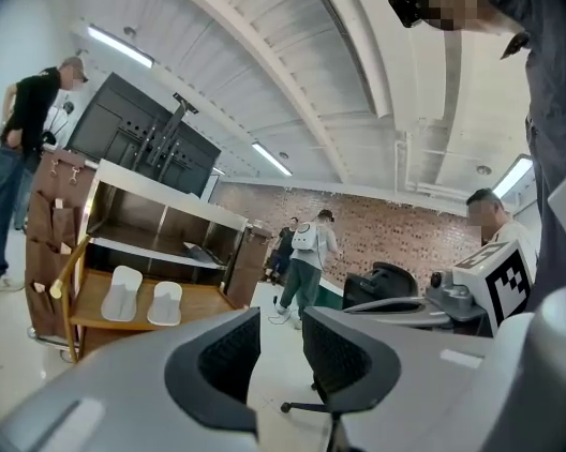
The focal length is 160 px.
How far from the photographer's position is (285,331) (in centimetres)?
178.6

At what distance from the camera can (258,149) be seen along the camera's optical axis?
2.996m

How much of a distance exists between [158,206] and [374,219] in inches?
136.68

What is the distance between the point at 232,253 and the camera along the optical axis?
2.989 ft

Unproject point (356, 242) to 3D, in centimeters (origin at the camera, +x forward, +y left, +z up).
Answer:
(314.6, -151.1, -33.6)

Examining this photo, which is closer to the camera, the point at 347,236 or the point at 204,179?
the point at 204,179

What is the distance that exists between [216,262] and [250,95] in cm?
265.6

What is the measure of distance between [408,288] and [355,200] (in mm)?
3198

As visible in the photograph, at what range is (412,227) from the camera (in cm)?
264.1

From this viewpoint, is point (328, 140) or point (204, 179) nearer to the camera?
point (204, 179)

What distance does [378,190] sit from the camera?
319.2 cm

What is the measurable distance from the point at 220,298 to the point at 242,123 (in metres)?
3.436

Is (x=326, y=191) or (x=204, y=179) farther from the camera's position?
(x=326, y=191)

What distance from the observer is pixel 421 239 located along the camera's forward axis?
8.148 feet

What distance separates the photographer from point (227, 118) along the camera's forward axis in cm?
288.8

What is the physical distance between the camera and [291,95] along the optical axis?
68.50 inches

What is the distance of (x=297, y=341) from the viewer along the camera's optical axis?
5.438 feet

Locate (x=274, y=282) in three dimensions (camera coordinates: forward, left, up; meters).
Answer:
(3.539, 0.184, -1.279)

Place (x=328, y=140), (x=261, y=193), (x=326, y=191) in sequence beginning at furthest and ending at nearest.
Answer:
(x=261, y=193) → (x=326, y=191) → (x=328, y=140)

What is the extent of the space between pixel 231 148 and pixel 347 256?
4092 mm

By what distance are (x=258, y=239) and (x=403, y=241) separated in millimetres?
2952

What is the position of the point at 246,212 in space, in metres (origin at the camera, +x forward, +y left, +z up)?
(5.261, 1.220, 0.447)

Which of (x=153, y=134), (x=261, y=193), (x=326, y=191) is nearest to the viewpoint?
(x=153, y=134)
